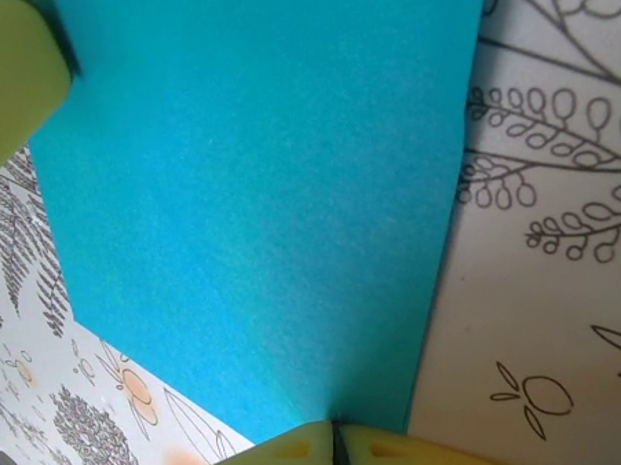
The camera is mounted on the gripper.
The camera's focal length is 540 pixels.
(1) Which is the more distant of the paper at (265, 185) and the point at (99, 359)?
Solution: the point at (99, 359)
(2) Pick the farther one: the point at (269, 110) or the point at (172, 292).
Solution: the point at (172, 292)
(3) How distant is the paper at (265, 185) from the point at (172, 292)?
Solution: 4.0 cm
